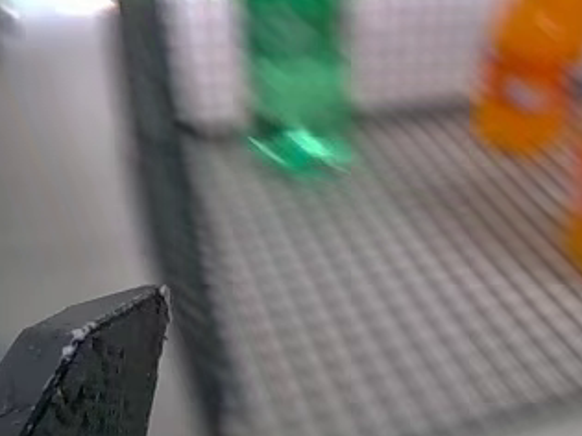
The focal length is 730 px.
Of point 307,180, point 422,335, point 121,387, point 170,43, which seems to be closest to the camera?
point 121,387

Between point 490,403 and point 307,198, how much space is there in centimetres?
17.2

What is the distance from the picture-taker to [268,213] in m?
0.397

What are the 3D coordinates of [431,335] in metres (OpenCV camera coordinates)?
(0.060, 0.050, 0.309)

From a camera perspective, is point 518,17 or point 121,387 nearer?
point 121,387

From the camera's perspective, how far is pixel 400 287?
13.36 inches

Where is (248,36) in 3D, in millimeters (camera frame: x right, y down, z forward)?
(-21, -92, 378)

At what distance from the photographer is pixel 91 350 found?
76mm

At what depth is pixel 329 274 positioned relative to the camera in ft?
1.145

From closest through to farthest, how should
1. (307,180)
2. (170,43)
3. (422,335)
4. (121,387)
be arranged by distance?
(121,387) → (170,43) → (422,335) → (307,180)

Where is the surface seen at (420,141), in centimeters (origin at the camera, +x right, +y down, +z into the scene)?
(8.2, -4.8, 46.0)

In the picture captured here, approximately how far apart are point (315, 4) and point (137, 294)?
0.301m

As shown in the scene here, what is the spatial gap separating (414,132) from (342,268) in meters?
0.154

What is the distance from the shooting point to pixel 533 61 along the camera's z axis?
0.407 meters

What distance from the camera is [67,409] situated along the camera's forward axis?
70mm

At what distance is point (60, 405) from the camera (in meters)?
0.069

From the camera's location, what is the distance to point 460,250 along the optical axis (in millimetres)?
364

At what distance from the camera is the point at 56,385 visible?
6.9 cm

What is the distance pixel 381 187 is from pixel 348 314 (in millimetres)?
116

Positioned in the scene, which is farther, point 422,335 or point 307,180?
point 307,180

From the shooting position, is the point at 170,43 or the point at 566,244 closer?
the point at 170,43

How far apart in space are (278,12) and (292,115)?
0.056 meters

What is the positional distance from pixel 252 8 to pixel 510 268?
0.181m
